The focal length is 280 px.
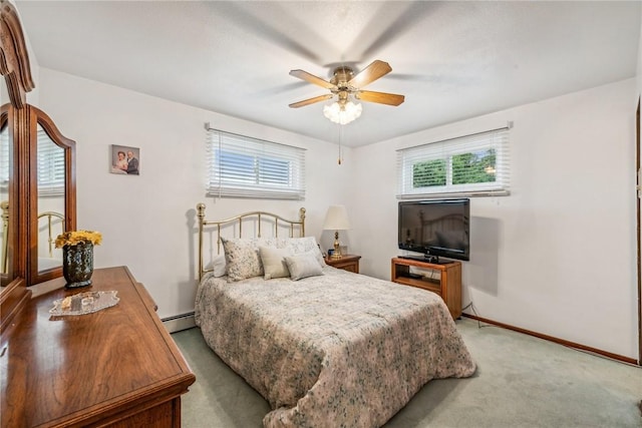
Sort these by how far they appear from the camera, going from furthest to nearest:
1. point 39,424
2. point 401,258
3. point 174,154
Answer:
1. point 401,258
2. point 174,154
3. point 39,424

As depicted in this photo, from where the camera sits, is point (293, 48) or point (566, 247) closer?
point (293, 48)

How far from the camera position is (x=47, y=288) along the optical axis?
4.96ft

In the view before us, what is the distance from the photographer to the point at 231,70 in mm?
2209

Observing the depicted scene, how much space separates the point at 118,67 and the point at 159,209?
1269 millimetres

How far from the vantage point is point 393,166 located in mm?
4074

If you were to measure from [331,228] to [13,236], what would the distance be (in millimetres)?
2898

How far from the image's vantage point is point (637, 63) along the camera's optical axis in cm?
204

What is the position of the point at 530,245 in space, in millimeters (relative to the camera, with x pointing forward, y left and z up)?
(2854, -2162, -321)

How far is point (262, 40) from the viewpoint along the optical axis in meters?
1.81

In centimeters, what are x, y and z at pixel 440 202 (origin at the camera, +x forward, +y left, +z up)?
(324, -141, 13)

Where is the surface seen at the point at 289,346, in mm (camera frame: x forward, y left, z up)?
(1586, 182, -761)

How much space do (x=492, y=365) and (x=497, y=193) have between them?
176 centimetres

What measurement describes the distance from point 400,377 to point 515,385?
38.4 inches

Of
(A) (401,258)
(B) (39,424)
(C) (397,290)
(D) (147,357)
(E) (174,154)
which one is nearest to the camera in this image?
(B) (39,424)

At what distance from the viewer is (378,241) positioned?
4250mm

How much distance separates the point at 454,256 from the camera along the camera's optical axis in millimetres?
3082

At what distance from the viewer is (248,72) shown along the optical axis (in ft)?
7.31

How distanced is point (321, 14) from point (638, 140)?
2631 mm

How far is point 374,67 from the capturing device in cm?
172

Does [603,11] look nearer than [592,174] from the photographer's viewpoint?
Yes

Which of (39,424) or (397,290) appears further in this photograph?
(397,290)

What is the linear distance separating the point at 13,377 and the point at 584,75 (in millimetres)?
3694
